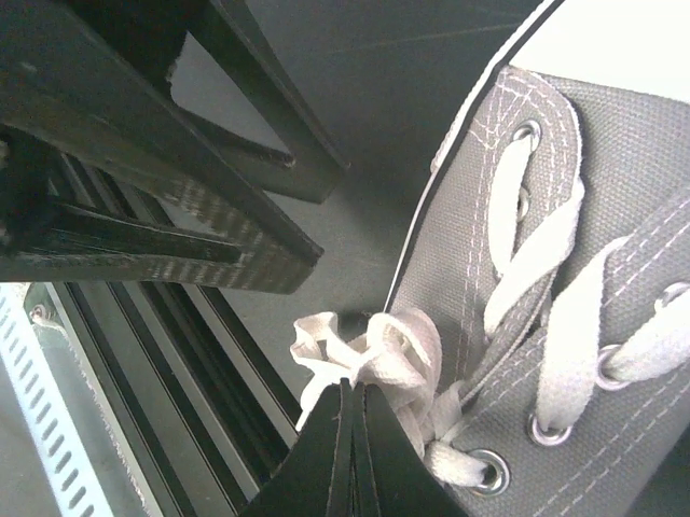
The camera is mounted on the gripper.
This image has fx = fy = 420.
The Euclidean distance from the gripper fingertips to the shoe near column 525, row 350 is 4 centimeters.
